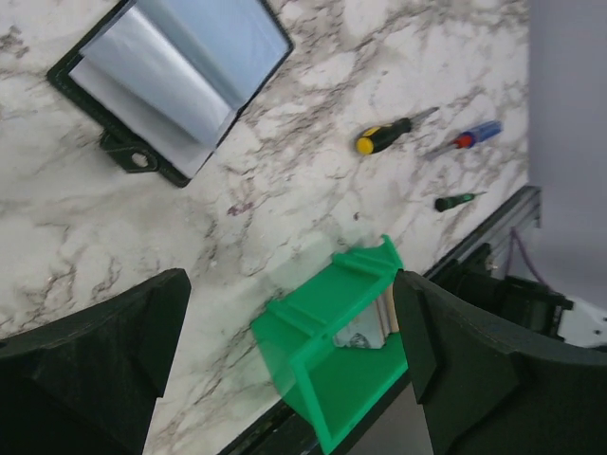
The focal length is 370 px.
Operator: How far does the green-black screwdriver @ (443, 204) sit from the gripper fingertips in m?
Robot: 0.403 metres
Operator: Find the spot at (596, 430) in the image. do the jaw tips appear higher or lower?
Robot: Higher
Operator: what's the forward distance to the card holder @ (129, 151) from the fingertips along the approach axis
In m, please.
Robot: 0.094 metres
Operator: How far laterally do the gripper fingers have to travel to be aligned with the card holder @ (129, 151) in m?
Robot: Left by 0.097 metres
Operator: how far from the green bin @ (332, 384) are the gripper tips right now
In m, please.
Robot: 0.272 metres
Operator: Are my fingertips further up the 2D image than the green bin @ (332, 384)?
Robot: Yes
